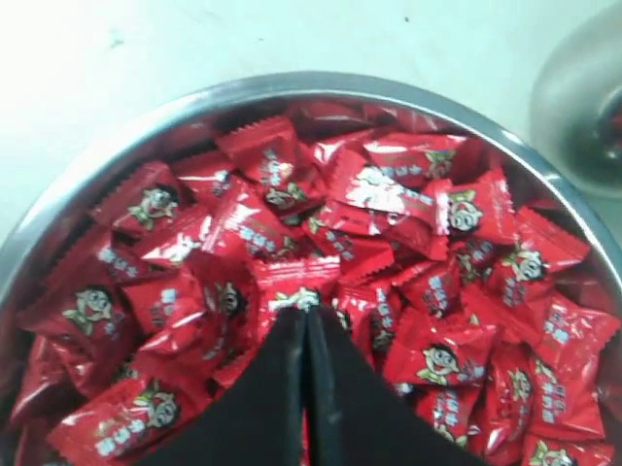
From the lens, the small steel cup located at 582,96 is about seventeen centimetres away.
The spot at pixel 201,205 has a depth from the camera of seventeen centimetres.
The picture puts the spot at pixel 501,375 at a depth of eighteen centimetres.
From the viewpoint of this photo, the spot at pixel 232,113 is sixteen centimetres away.
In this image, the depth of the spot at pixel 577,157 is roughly eighteen centimetres.
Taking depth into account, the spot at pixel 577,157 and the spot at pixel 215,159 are fourteen centimetres apart.
